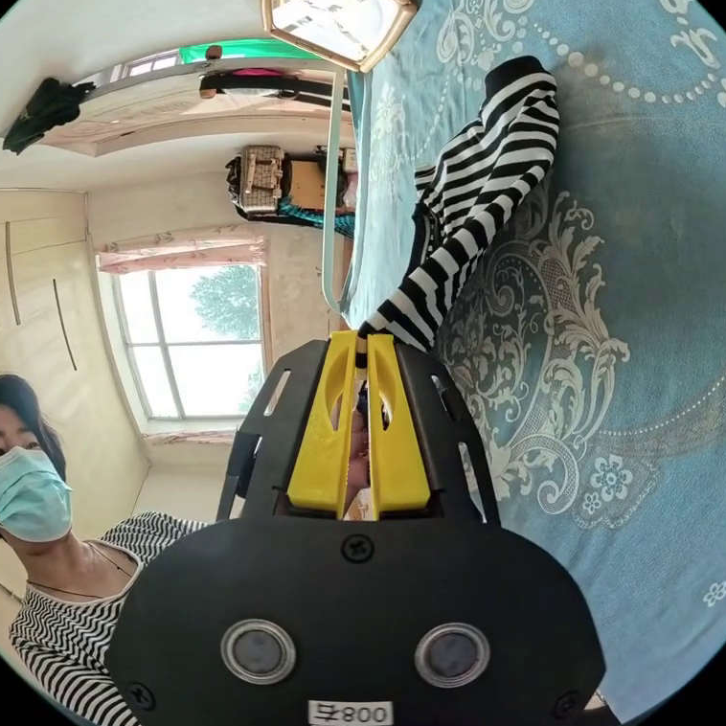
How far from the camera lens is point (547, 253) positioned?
219 mm

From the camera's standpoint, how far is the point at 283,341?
3700 millimetres

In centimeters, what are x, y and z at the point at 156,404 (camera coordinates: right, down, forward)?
(-364.2, 80.9, 389.7)

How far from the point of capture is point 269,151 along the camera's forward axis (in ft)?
5.864

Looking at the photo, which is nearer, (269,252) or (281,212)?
(281,212)

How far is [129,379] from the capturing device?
3427mm

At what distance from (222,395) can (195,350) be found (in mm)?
905

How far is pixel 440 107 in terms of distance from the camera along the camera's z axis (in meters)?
0.338

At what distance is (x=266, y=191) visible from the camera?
76.84 inches

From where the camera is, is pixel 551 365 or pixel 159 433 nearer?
pixel 551 365

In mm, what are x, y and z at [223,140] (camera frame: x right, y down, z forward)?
(-1178, -1841, 1566)

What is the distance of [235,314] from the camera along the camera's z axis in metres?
3.543

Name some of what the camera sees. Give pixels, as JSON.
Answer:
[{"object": "window", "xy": [192, 334]}, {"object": "blue patterned bed cover", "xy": [663, 258]}]

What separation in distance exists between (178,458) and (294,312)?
3.317 meters

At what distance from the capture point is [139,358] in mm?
3472

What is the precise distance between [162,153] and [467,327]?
9.754ft

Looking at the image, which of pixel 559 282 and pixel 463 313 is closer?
pixel 559 282

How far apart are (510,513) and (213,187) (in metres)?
3.754
